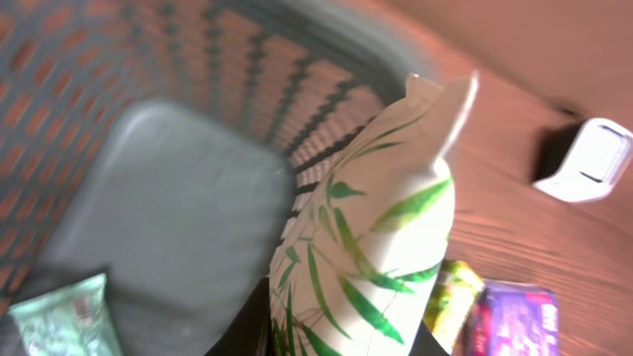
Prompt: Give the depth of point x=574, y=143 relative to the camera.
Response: 505 millimetres

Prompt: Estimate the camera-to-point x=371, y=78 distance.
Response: 213 millimetres

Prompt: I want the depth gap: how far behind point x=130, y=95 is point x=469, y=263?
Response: 141 millimetres

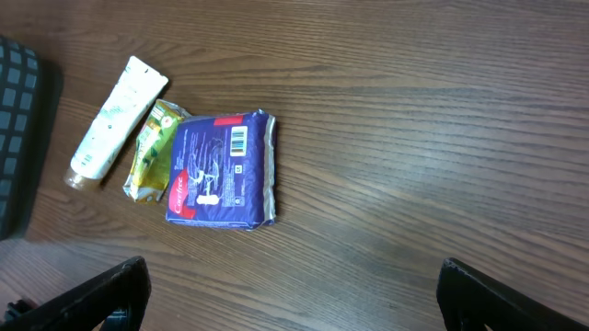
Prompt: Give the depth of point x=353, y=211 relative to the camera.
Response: 329 millimetres

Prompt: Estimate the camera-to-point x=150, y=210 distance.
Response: 434 millimetres

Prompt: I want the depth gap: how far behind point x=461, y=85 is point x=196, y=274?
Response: 97 millimetres

